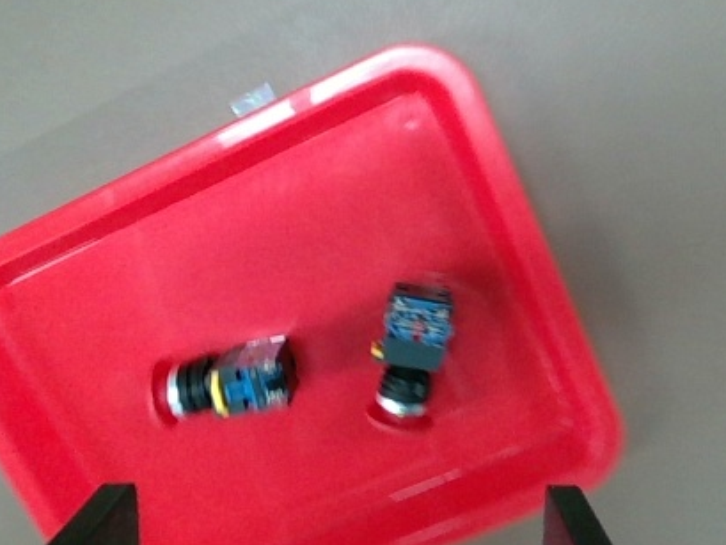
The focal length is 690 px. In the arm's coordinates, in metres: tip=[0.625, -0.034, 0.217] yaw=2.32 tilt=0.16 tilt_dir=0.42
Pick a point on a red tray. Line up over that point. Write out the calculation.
Red tray: pixel (281, 224)
Where the gripper would land: (389, 256)
Gap right in the picture ≈ -0.059 m
Gap up in the picture ≈ 0.018 m
Picture right, in the arm's axes = (cos(yaw), sin(yaw)) = (cos(2.32), sin(2.32)) = (-0.681, 0.732)
Picture up, in the arm's axes = (-sin(yaw), cos(yaw)) = (-0.732, -0.681)
Move = gap right * picture right + gap up * picture up = -0.059 * (-0.681, 0.732) + 0.018 * (-0.732, -0.681) = (0.027, -0.055) m
Target = tip + move = (0.625, -0.034) + (0.027, -0.055) = (0.652, -0.089) m
Distance to move = sqrt(0.027^2 + (-0.055)^2) = 0.061 m
Lined up before the move (within 0.02 m)? 0.061 >= 0.02, so no
